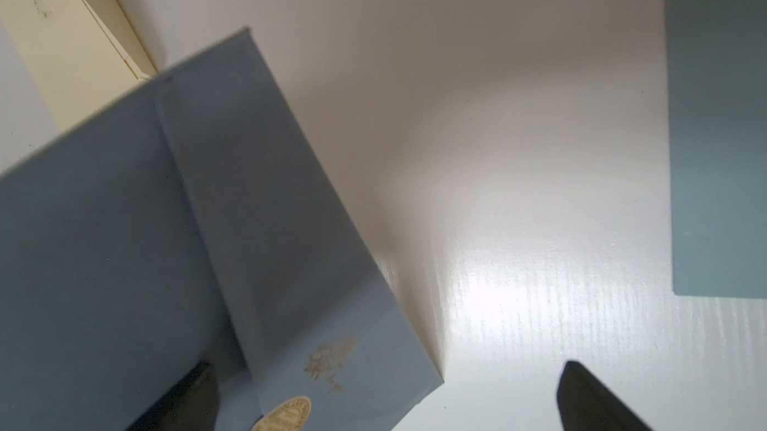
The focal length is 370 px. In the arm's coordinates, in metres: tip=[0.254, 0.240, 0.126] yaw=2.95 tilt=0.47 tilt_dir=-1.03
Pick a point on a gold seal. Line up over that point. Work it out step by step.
Gold seal: pixel (276, 427)
Where the gripper would land: (454, 247)
Gap right in the image ≈ -0.041 m
Gap up in the image ≈ -0.029 m
Image right, in the arm's axes = (cos(yaw), sin(yaw)) = (cos(2.95), sin(2.95)) = (-0.982, 0.190)
Image up, in the arm's axes = (-sin(yaw), cos(yaw)) = (-0.190, -0.982)
Move = gap right * image right + gap up * image up = -0.041 * (-0.982, 0.190) + (-0.029) * (-0.190, -0.982) = (0.046, 0.021) m
Target = tip + move = (0.254, 0.240) + (0.046, 0.021) = (0.300, 0.261) m
Length of the move = sqrt(0.046^2 + 0.021^2) = 0.051 m
Already lined up (within 0.02 m)? 0.051 >= 0.02, so no
